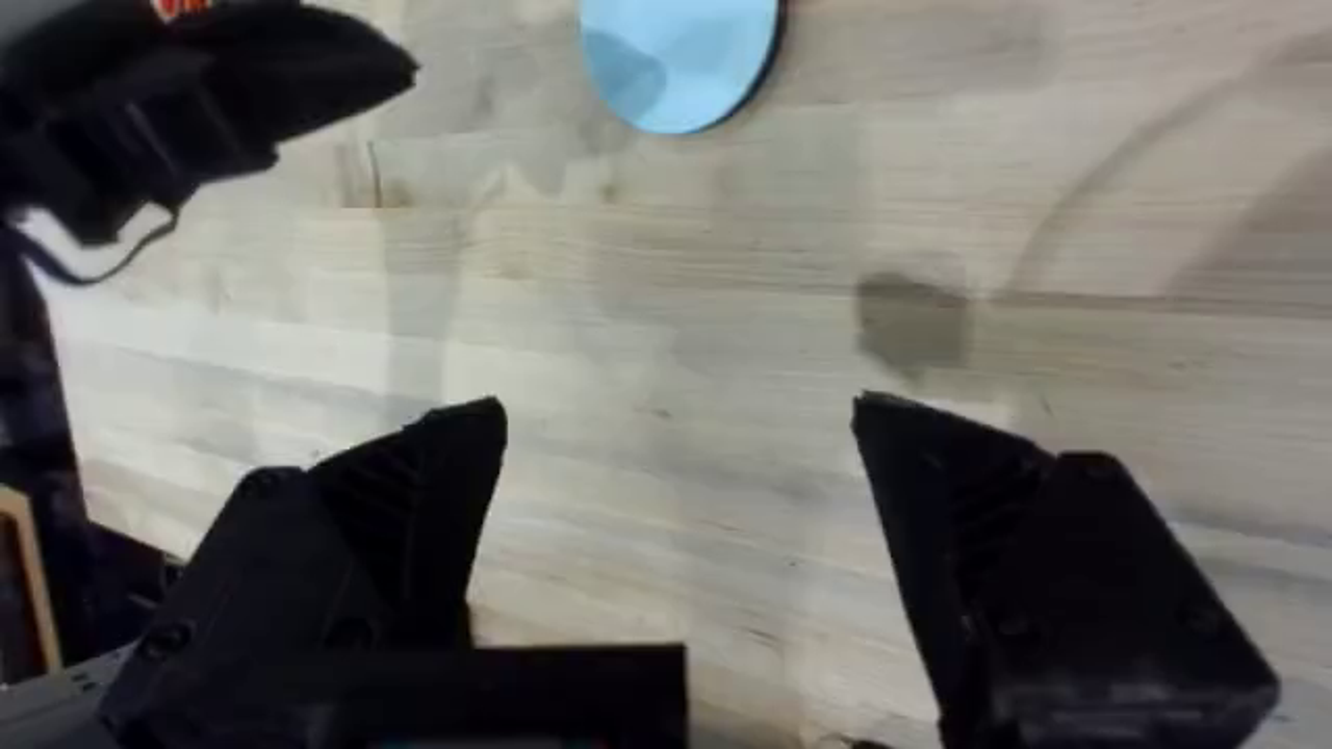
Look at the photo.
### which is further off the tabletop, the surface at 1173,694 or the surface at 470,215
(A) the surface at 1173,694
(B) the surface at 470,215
(A) the surface at 1173,694

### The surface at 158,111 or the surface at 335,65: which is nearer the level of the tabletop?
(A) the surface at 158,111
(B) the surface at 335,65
(B) the surface at 335,65

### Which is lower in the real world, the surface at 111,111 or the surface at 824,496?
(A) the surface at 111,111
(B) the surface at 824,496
(B) the surface at 824,496

